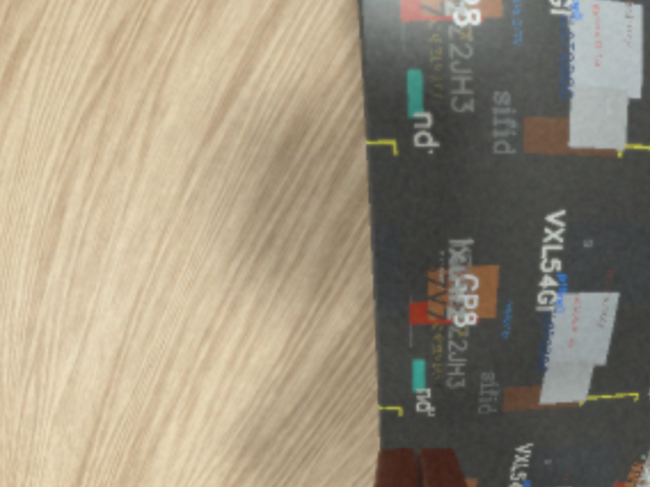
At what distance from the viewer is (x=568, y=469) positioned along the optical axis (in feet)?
0.348

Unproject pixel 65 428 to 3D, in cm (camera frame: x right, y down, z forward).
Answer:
(-10.7, 7.2, 17.9)

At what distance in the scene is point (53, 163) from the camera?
0.141 m

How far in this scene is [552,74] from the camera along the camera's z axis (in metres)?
0.078

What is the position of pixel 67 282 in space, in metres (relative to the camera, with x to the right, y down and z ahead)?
(-0.086, 0.011, 0.155)

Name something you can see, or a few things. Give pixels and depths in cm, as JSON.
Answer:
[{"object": "box", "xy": [603, 170], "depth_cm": 8.2}]

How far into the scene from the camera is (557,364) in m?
0.096

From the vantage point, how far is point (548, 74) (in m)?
0.078

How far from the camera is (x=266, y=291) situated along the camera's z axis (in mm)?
149

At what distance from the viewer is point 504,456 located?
0.347 feet

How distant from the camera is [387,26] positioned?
78 mm
